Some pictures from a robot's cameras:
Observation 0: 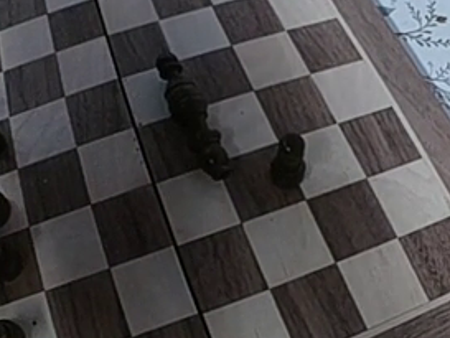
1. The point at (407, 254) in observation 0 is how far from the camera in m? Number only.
0.225
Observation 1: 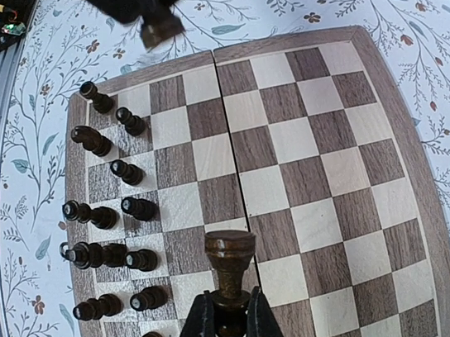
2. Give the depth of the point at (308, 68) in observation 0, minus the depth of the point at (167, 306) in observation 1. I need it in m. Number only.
0.099
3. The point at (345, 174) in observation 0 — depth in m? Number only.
0.243
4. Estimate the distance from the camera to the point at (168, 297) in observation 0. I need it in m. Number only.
0.219
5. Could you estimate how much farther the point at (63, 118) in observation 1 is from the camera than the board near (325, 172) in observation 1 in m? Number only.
0.077
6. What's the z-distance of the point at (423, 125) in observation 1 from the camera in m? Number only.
0.206
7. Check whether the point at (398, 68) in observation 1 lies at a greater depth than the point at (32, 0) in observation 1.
No.
